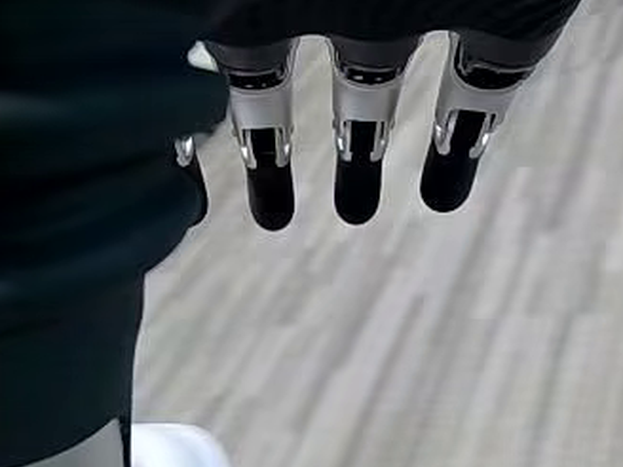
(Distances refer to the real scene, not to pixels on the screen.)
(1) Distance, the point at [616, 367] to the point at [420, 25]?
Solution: 669 millimeters.
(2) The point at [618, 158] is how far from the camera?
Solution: 916 millimeters.
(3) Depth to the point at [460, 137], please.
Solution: 155 millimeters.
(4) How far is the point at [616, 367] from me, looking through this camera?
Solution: 649 millimeters.
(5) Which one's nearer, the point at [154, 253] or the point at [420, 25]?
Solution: The point at [154, 253].
